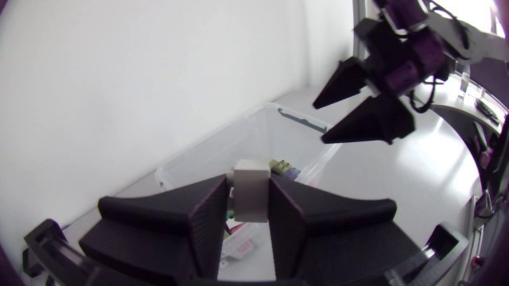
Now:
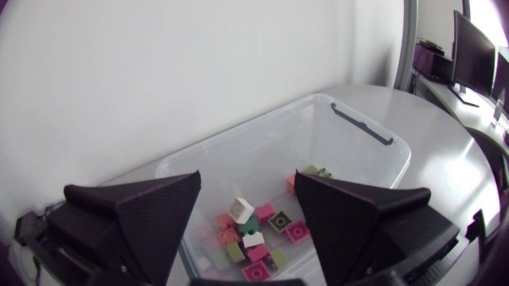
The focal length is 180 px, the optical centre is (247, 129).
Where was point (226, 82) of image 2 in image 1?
[196, 101]
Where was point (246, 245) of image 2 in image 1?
[229, 227]
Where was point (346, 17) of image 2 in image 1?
[297, 26]
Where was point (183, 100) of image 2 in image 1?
[162, 121]
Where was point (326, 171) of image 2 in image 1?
[285, 161]
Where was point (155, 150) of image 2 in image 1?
[144, 166]
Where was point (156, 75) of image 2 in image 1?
[138, 103]
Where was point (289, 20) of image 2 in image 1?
[244, 39]
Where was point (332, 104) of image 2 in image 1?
[279, 109]
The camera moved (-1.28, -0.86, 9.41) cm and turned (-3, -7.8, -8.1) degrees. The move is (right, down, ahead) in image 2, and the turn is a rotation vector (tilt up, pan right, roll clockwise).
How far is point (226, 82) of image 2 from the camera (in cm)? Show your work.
Same point in image 1: (196, 101)
Lens distortion: small
Without the rotation = (196, 101) rotated by (3, 7.8, 8.1) degrees = (226, 87)
Parallax in y = 87 - 82 = 5 px, too small to triangulate
Depth ~ 47.4 cm
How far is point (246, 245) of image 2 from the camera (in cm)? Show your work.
Same point in image 1: (229, 227)
Lens distortion: too large to triangulate
Depth ~ 23.5 cm
